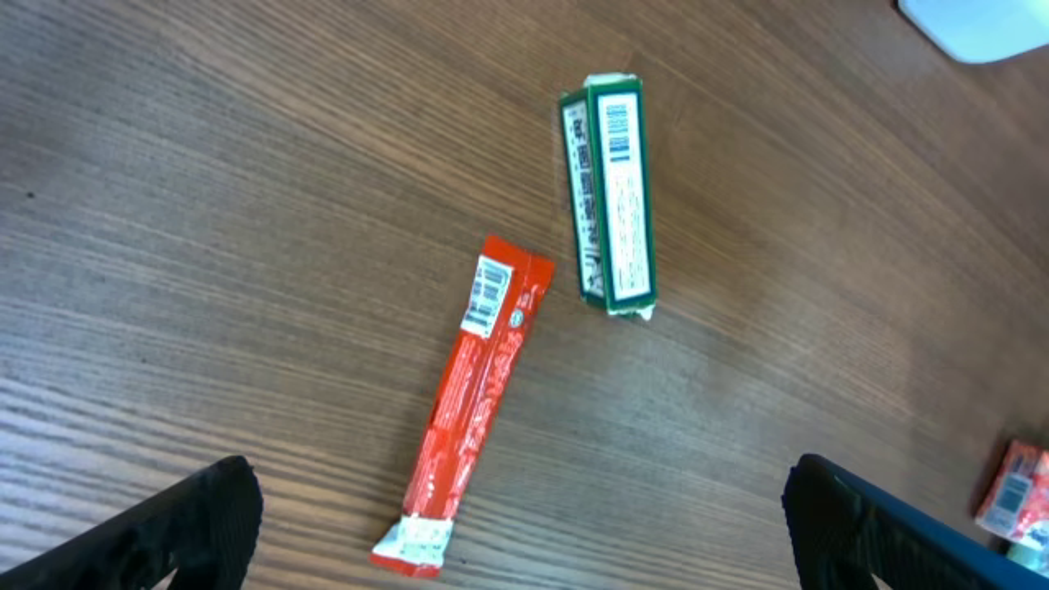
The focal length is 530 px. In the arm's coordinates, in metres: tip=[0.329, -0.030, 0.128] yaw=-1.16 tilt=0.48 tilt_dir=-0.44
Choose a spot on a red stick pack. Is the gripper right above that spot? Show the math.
Red stick pack: pixel (515, 272)
Going straight down, the gripper lands at: (402, 328)
Error right in the image: about 0.049 m
Error up in the image: about 0.023 m
Image right, in the arm's axes = (cos(yaw), sin(yaw)) = (cos(-1.16), sin(-1.16)) = (0.399, -0.917)
Image up, in the arm's axes = (-sin(yaw), cos(yaw)) = (0.917, 0.399)
Move = error right * image right + error up * image up = 0.049 * (0.399, -0.917) + 0.023 * (0.917, 0.399) = (0.041, -0.036) m
New position = tip + move = (0.329, -0.030) + (0.041, -0.036) = (0.370, -0.066) m
Length of the move = sqrt(0.041^2 + (-0.036)^2) = 0.055 m
Lined up (within 0.02 m)? 0.055 >= 0.02, so no
